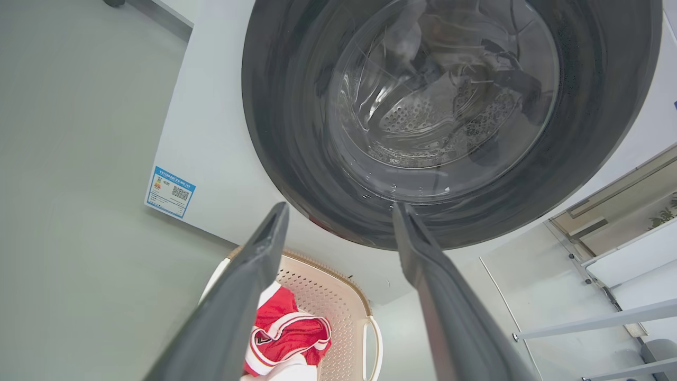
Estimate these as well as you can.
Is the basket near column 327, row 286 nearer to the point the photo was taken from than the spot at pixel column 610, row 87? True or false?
false
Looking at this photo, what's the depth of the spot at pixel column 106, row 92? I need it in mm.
598 millimetres or so.
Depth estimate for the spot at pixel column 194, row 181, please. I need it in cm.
43.0 centimetres from the camera.
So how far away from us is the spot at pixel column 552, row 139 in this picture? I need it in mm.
Around 344 millimetres.
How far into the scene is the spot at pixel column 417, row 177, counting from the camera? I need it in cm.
About 44.4 centimetres from the camera.
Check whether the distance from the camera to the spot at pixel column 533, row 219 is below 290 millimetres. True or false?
false
